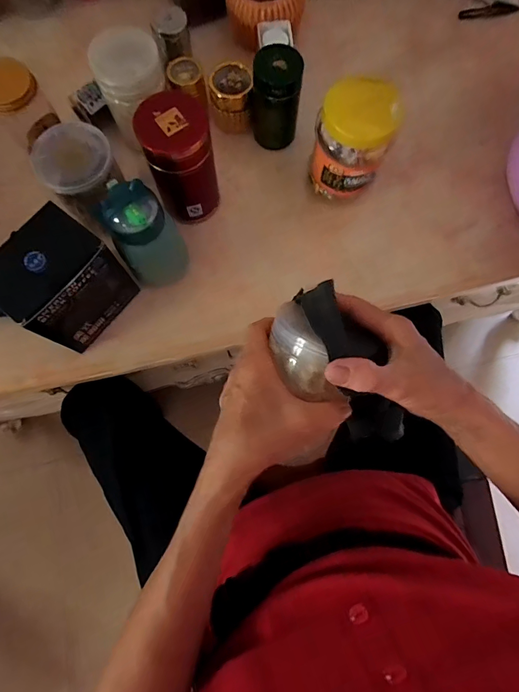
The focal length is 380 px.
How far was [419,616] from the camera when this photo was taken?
0.244 m

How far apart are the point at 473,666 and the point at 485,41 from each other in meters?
0.931

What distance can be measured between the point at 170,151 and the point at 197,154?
0.100 feet

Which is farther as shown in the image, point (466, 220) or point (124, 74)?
point (466, 220)

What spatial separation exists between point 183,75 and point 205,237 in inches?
9.02

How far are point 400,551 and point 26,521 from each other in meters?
1.354

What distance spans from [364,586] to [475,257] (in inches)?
19.20

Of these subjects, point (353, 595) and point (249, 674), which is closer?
point (249, 674)

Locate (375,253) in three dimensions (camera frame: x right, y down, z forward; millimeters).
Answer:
(182, -145, 592)

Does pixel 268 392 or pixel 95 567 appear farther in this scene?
pixel 95 567

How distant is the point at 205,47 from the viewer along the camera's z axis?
61.3 centimetres

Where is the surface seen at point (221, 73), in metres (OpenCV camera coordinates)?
(-0.052, -0.376, 0.519)

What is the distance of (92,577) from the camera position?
1274 millimetres

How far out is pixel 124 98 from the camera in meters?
0.480

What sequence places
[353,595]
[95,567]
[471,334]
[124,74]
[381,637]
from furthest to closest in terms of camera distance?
[95,567]
[471,334]
[124,74]
[353,595]
[381,637]

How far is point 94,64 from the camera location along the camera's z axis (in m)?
0.465

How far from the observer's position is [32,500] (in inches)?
48.19

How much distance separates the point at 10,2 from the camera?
2.026ft

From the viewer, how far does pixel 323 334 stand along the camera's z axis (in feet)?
0.910

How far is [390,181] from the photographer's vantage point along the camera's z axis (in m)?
0.582

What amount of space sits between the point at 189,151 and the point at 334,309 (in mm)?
275

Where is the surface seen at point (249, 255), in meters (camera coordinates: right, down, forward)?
(-0.014, -0.133, 0.556)

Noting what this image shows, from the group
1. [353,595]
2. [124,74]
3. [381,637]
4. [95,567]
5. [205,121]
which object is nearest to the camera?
[381,637]
